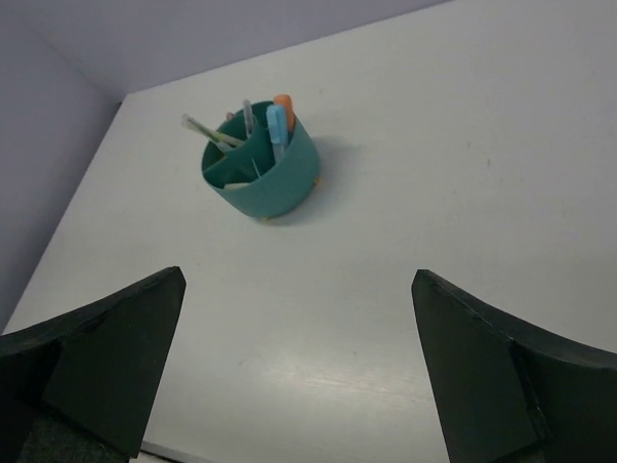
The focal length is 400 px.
The point at (282, 71) — depth? Use inches. Roughly is fine.
=> Approximately 29 inches
The point at (89, 183) is how far from the camera? Use inches. Roughly is fine.
=> Approximately 34 inches
Given the point at (534, 12) and the point at (149, 61), return the one farther from the camera.
=> The point at (149, 61)
In the actual world, the point at (476, 220) is how far from the point at (282, 71)? Use inches. Roughly is fine.
=> Approximately 19 inches
Does the point at (561, 138) appear closer to the camera than the point at (8, 302) in this picture? Write 1 for yes and 0 for no.
=> 1
Using depth, how far is the point at (89, 183) from the point at (534, 12)? Use inches. Roughly is fine.
=> Approximately 34 inches
